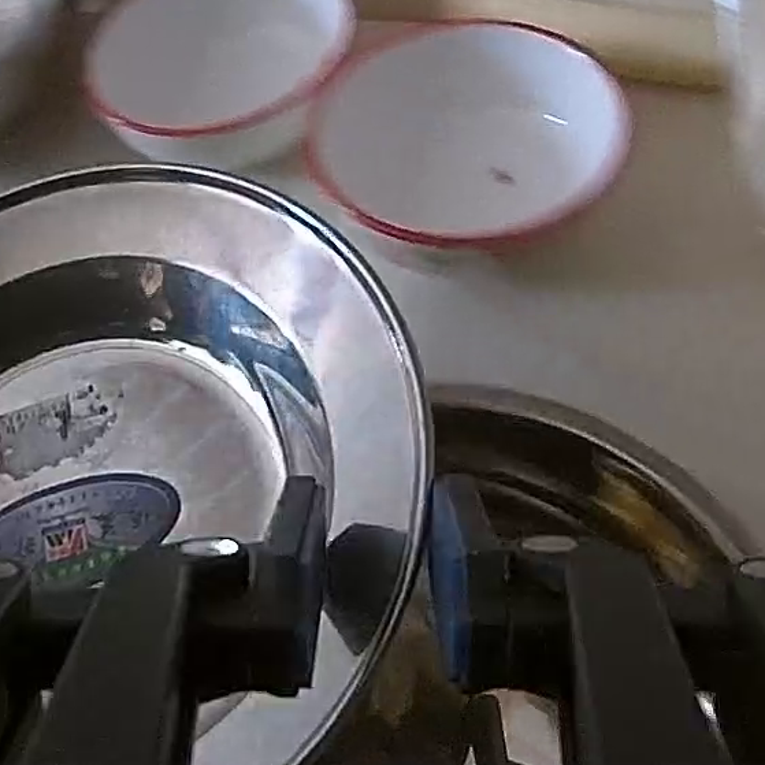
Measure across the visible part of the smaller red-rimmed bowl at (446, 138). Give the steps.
Actual span ≈ 9.0 cm
Edges: (308, 135), (630, 135)
Apparent span = 630 - 308 = 322 px
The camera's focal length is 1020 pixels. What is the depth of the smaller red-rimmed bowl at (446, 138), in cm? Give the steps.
Depth = focal length · actual span / apparent span = 1020 · 9.0 / 322 = 28.5 cm
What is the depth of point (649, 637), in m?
0.077
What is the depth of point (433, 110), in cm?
31.3
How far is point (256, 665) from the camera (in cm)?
9.1
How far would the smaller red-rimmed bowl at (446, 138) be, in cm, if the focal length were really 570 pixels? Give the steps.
Depth = focal length · actual span / apparent span = 570 · 9.0 / 322 = 15.9 cm
